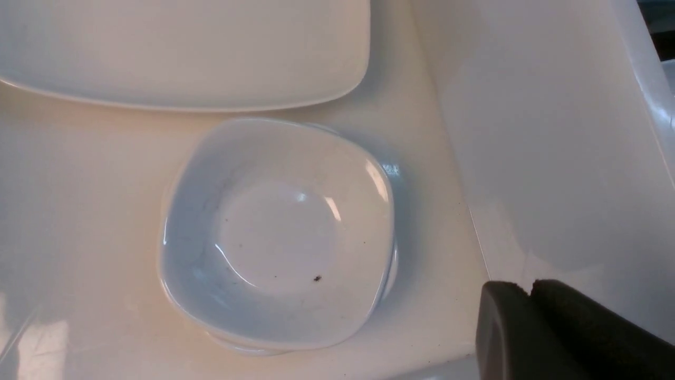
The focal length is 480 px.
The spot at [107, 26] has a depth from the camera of 30.5 cm.
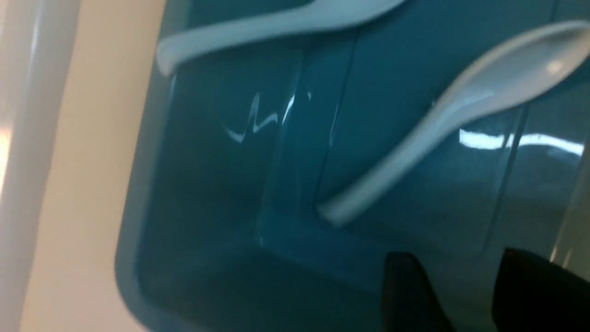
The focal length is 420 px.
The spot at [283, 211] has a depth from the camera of 26.8 cm.
